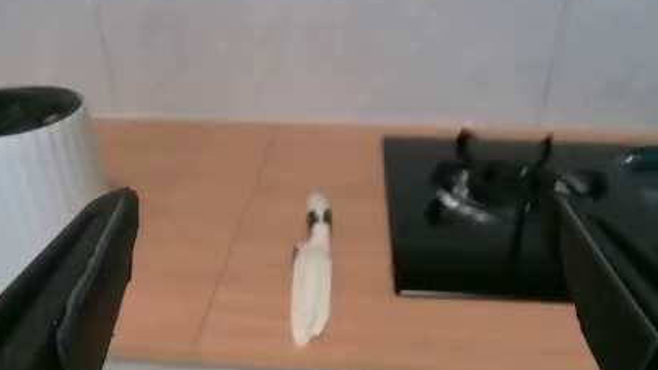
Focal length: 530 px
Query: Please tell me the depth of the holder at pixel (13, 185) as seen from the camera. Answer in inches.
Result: About 17.2 in from the camera.
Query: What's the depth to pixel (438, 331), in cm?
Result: 51.6 cm or so.
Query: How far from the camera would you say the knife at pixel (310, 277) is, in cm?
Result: It's about 56.5 cm away.
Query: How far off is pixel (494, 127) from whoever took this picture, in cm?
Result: Estimated at 95.3 cm.
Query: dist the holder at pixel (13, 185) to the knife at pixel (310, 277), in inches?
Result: Around 11.6 in, point to point.
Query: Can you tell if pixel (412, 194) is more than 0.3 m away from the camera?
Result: Yep.
